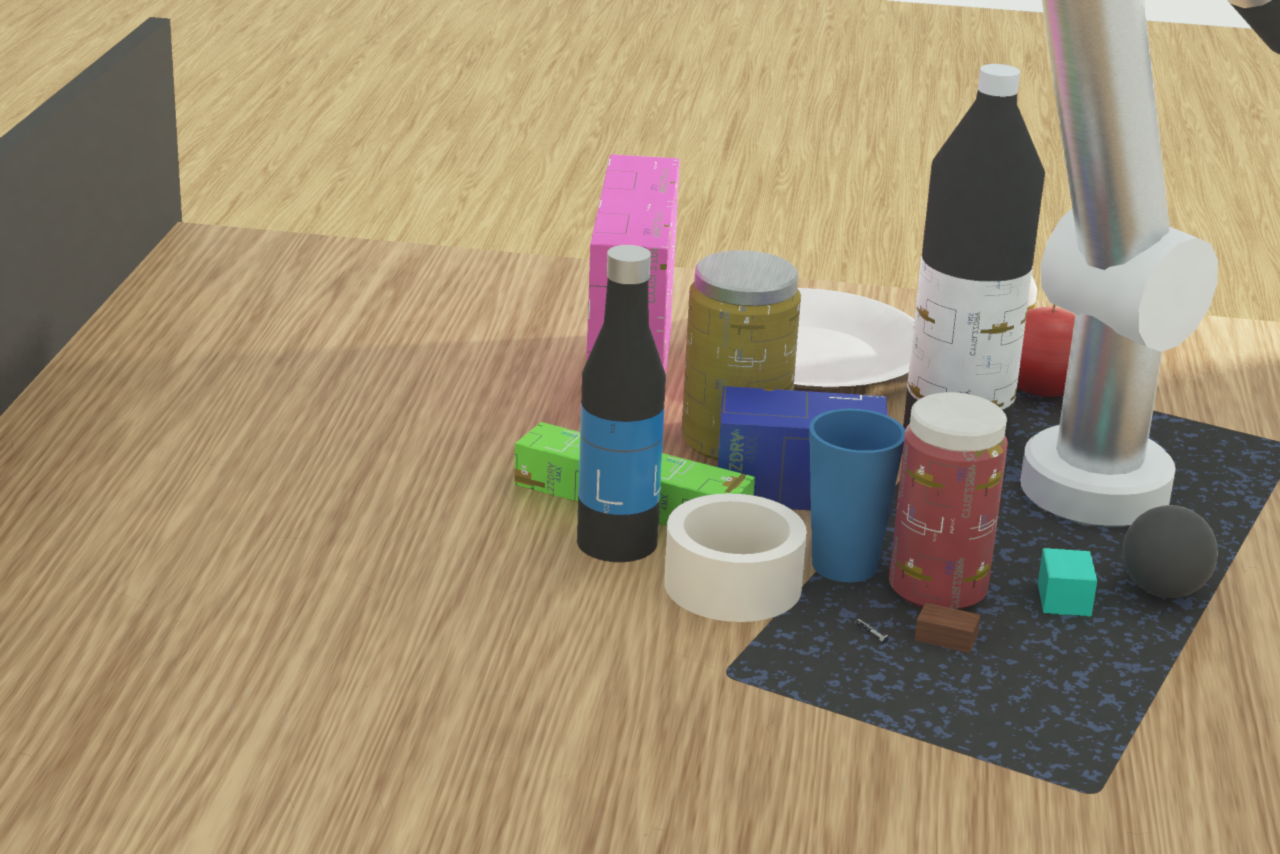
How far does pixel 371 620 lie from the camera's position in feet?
4.848

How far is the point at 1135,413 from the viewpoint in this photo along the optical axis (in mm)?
1619

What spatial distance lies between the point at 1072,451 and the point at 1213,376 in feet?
1.011

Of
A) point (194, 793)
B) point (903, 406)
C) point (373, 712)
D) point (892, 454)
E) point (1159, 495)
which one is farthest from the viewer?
point (903, 406)

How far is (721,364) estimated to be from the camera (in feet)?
5.466

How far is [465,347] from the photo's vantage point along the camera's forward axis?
1.881m

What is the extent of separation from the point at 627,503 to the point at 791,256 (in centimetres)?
284.7

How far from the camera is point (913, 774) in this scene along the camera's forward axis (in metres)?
1.344

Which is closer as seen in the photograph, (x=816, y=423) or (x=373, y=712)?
(x=373, y=712)

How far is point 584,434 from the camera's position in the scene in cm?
153.2

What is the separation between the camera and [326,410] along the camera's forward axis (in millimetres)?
1761

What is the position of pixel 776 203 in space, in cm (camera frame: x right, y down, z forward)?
(29.4, -48.1, 460.6)

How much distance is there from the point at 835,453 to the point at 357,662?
1.181 feet

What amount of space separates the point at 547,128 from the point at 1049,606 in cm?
359.4

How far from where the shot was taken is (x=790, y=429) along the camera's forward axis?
161.1 centimetres

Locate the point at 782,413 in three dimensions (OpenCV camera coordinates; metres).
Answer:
(0.108, -0.010, 1.630)

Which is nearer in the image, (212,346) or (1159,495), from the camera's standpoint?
(1159,495)

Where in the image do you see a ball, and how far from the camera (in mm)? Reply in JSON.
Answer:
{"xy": [1170, 551], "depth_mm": 1508}
